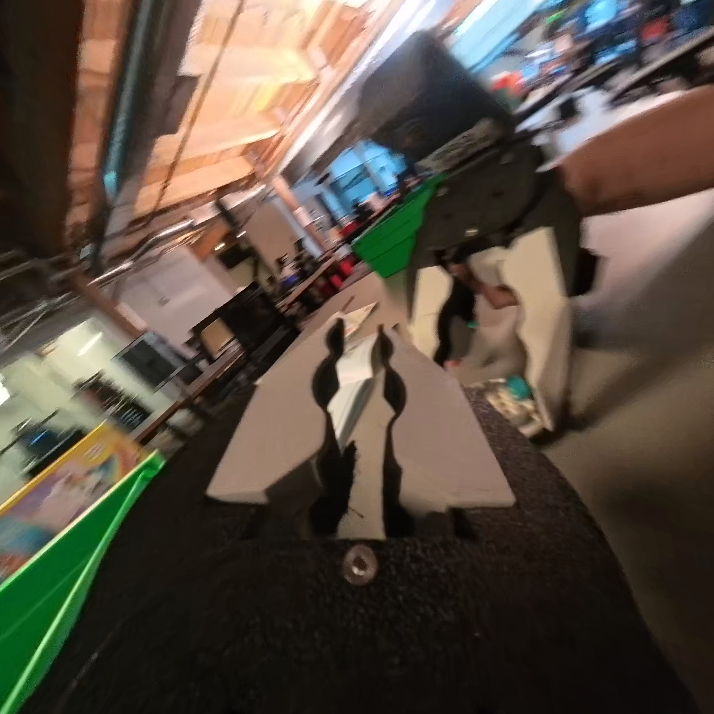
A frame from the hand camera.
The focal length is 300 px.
Along the viewing direction, how far away is the spot at x=13, y=480 in centimetres? Digits only. 424.6
What's the z-distance of the spot at x=577, y=435 from the camera in centimetres? Digits only. 14.5
Compare the spot at x=87, y=413 with the spot at x=642, y=306: which one is closer to the camera? spot at x=642, y=306
In this picture, how far from the camera is the spot at x=701, y=201 in centimetres? Digits only. 22.0
Estimate the distance from the camera to the spot at x=418, y=189. Use centimetres. Digits only. 67.7
What is the depth value of the spot at x=47, y=361 in centimetres? Digits only. 468.0
